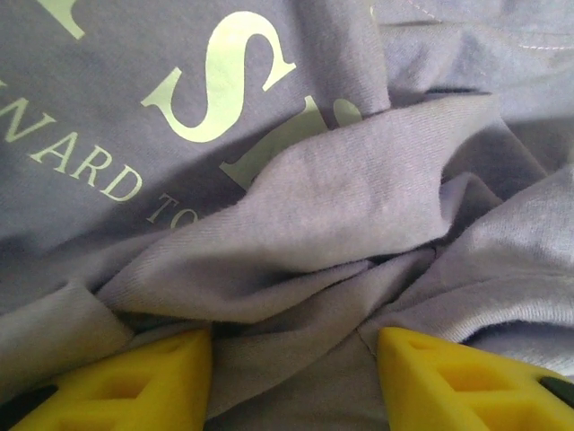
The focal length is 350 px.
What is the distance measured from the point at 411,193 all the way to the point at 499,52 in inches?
3.37

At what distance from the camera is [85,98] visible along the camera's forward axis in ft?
0.219

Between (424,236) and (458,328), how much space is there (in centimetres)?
2.3

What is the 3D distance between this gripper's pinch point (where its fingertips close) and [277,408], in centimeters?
2.0

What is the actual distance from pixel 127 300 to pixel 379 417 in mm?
73

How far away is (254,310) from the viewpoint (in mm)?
77

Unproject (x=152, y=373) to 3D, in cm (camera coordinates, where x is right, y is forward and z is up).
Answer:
(-2.8, 6.9, -3.1)

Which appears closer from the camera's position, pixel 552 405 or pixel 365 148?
pixel 552 405

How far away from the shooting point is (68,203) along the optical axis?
0.076m

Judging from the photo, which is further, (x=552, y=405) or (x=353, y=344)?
(x=353, y=344)

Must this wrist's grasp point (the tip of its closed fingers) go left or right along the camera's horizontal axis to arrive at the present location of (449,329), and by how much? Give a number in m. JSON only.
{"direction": "right", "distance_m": 0.034}

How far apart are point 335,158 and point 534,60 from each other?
11.3cm

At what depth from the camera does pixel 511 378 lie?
64mm

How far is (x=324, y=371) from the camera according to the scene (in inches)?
3.61

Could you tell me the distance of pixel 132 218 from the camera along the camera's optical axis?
86 millimetres

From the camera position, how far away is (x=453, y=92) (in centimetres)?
12.6

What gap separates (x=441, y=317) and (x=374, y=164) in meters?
0.039

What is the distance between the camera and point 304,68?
0.082 meters

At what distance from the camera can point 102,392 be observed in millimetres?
65

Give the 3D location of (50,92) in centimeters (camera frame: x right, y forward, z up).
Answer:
(-4.4, 6.4, 2.3)

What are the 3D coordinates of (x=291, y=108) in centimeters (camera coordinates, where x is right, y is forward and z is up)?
(0.0, 8.9, 2.7)

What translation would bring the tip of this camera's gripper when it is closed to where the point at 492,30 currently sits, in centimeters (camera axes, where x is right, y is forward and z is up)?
(7.2, 3.2, 10.2)

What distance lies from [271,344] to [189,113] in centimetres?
5.7

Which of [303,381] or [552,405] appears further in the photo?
[303,381]

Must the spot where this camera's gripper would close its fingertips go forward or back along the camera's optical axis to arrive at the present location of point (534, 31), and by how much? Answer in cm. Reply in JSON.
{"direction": "forward", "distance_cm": 4.2}
